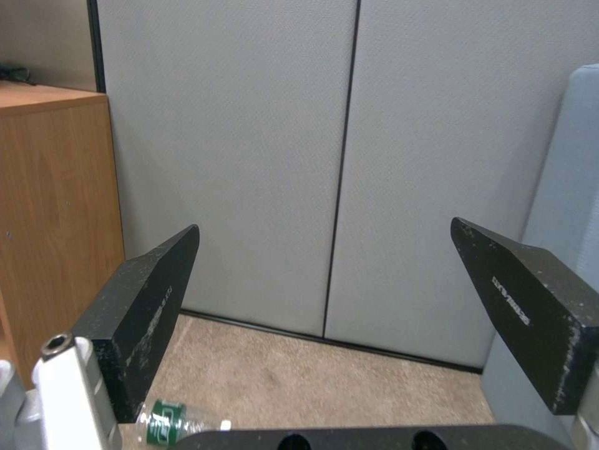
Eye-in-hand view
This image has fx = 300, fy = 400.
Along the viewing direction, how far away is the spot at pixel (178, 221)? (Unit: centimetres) 67.5 centimeters
